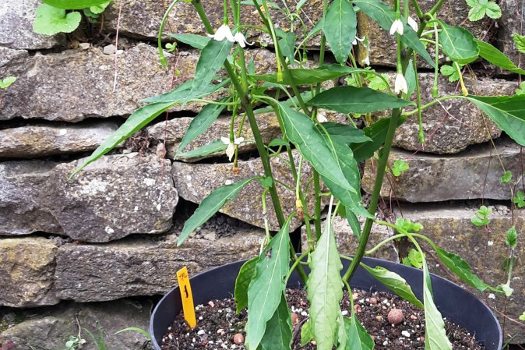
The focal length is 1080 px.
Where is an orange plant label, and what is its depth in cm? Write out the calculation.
Position in the image: (187, 297)
Edge pixels: (183, 266), (192, 327)
Span in the image = sqrt((192 - 183)^2 + (327 - 266)^2) = 62 px
Real span ≈ 6.0 cm
Depth = focal length * real span / span in the image = 1080 * 6.0 / 62 = 104.5 cm
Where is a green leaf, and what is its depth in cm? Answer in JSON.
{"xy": [324, 294], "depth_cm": 89.7}
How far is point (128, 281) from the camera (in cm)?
126.3
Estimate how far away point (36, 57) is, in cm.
126.3
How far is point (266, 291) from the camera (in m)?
0.905
